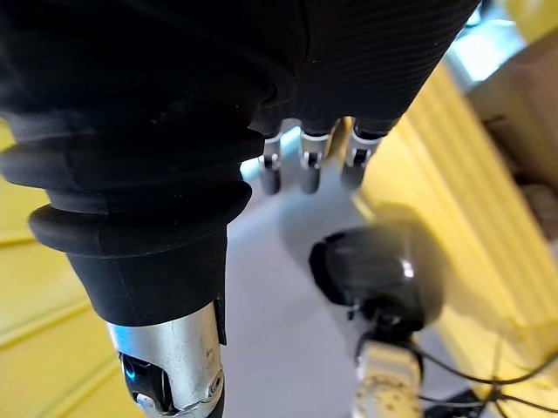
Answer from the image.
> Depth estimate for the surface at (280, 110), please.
Estimated at 9.9 centimeters.
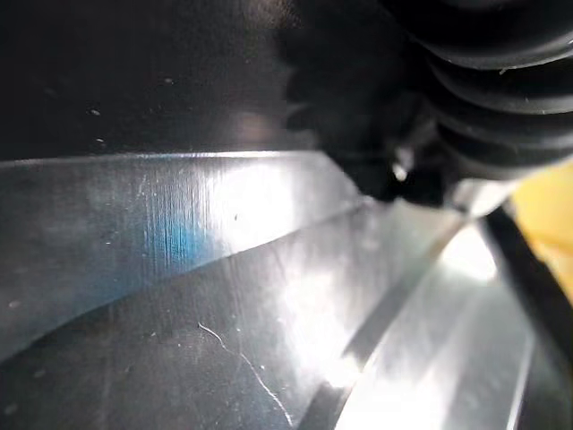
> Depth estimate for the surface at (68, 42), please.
Estimated at 3.9 centimeters.
